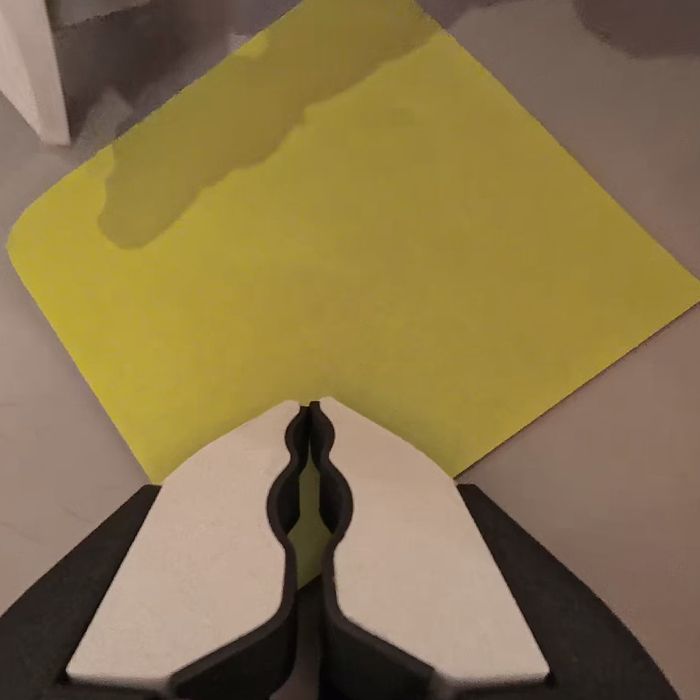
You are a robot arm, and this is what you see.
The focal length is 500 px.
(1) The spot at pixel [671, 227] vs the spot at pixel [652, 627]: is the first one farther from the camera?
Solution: Yep.
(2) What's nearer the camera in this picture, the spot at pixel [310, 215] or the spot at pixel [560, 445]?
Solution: The spot at pixel [560, 445].
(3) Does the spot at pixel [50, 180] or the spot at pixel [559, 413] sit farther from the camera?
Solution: The spot at pixel [50, 180].
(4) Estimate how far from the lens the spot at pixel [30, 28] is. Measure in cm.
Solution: 12.5 cm.
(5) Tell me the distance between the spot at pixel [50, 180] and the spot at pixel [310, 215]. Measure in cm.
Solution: 9.4 cm.
